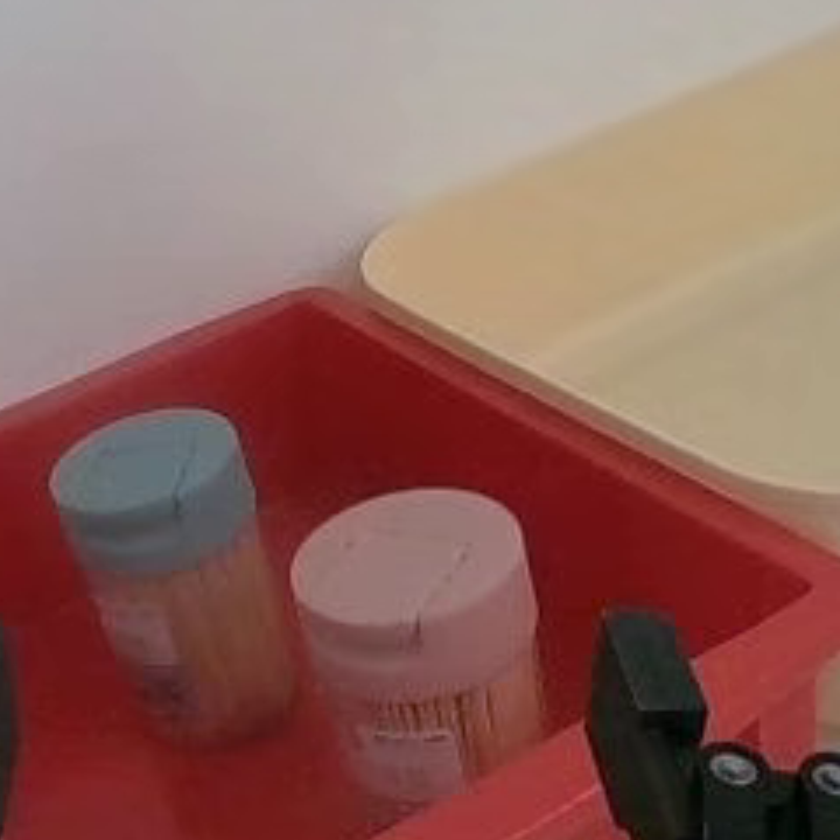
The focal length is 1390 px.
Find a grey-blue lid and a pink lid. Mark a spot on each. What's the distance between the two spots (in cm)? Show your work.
Grey-blue lid: at (155, 495), depth ≈ 33.9 cm
Pink lid: at (411, 586), depth ≈ 28.2 cm
Offset across the image ≈ 6.1 cm
Depth offset = 33.9 - 28.2 = 5.7 cm
Distance = sqrt(offset across the image^2 + depth offset^2) = sqrt(6.1^2 + 5.7^2) = 8.3 cm
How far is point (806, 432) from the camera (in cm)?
44.6
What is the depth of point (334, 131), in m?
0.455
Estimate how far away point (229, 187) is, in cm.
44.7
